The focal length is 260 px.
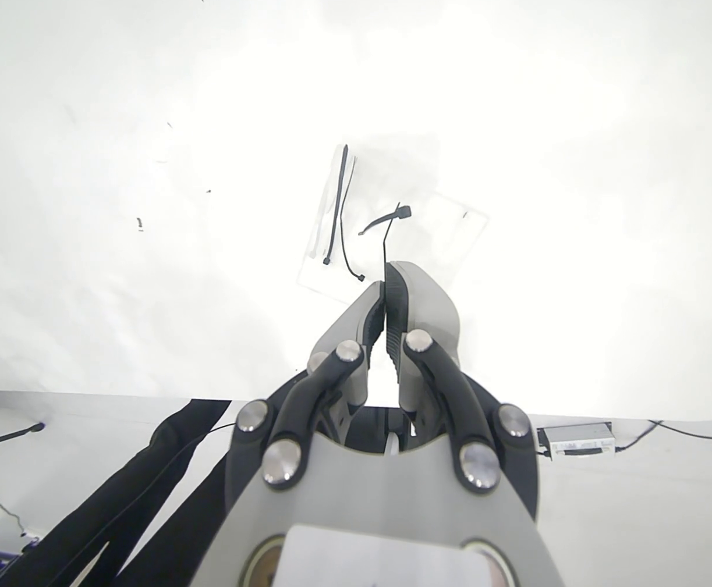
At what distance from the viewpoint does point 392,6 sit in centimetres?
13.0

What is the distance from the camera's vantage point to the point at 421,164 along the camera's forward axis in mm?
163

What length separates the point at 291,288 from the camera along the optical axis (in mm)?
234

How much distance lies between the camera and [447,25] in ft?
0.418

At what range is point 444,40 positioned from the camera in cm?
13.1

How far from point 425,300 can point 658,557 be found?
2567 mm

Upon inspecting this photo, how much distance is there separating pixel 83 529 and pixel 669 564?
2716 mm

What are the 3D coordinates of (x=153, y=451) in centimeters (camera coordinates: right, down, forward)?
(-59.4, 46.7, 87.8)

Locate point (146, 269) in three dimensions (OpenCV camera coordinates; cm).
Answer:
(-18.8, -2.4, 25.9)

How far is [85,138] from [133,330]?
0.602 ft

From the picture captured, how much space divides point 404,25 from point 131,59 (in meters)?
0.176

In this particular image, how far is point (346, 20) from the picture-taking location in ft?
0.451

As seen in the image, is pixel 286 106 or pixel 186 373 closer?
pixel 286 106

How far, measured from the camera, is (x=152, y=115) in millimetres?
189

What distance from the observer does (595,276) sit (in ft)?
0.557

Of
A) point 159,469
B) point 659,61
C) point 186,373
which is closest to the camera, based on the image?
point 659,61

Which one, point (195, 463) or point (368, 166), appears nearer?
point (368, 166)
